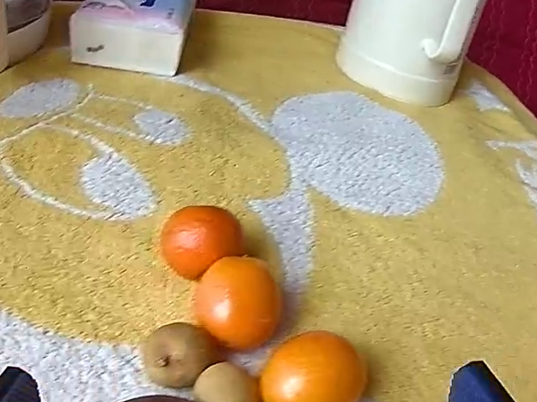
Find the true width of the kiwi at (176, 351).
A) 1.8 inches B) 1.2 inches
B) 1.2 inches
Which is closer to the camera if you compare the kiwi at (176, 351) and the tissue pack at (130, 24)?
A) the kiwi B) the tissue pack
A) the kiwi
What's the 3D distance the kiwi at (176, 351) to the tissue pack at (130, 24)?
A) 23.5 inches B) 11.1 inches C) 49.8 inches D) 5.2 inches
B) 11.1 inches
